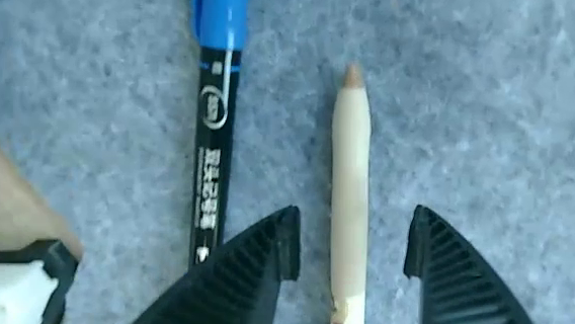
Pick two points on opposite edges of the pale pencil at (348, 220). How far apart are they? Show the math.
Physical size ≈ 1.1 cm
Opposite edges: (330, 220), (368, 221)
Apparent size = √((368 − 330)² + (221 − 220)²) = 38 px
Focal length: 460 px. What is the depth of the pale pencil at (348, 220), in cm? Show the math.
Depth = focal length × physical size ÷ apparent size = 460 × 1.1 ÷ 38 = 13.3 cm
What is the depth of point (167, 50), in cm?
12.9
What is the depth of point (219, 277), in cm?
9.6
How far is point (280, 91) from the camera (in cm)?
13.1
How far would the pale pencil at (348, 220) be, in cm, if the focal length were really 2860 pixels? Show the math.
Depth = focal length × physical size ÷ apparent size = 2860 × 1.1 ÷ 38 = 82.8 cm
